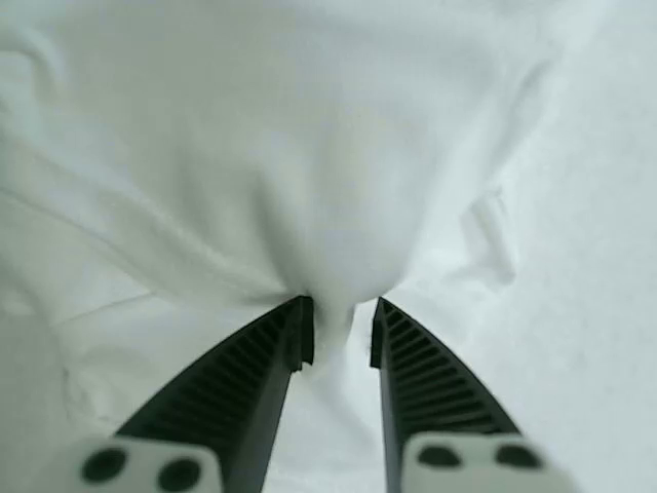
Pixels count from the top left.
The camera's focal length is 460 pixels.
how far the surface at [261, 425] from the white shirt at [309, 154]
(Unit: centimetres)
Somewhere around 7.3 cm.
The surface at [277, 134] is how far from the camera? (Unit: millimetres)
Maybe 130 mm.
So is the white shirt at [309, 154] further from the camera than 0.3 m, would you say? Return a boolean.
false
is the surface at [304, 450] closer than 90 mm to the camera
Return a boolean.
false
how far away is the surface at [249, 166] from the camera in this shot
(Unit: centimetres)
13.2 cm or so.
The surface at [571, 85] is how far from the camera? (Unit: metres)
Maybe 0.128 m.
